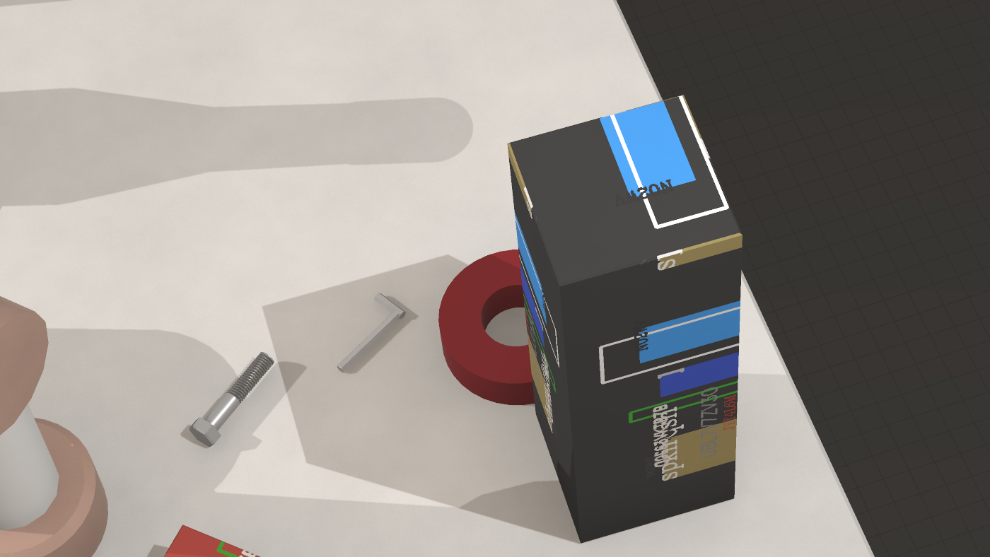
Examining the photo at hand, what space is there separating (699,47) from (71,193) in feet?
3.058

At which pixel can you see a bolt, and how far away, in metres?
(230, 401), 1.114 metres

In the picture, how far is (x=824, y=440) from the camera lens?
1.838 meters

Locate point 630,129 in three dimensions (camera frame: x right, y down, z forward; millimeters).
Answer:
(50, -55, 938)

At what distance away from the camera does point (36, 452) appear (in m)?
1.033

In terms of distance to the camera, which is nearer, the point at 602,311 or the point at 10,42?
the point at 602,311

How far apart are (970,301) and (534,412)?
0.852 metres

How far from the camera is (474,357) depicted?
1107mm

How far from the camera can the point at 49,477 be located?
1.053 meters

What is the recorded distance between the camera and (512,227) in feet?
3.825

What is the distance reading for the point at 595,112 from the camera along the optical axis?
119.8 centimetres

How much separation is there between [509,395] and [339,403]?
76mm

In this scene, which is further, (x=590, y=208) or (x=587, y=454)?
(x=587, y=454)

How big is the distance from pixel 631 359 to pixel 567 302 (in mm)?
58

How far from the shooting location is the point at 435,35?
4.032 ft

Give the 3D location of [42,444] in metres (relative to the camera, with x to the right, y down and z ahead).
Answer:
(-0.187, 0.069, 1.042)

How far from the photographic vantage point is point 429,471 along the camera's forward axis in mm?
1100
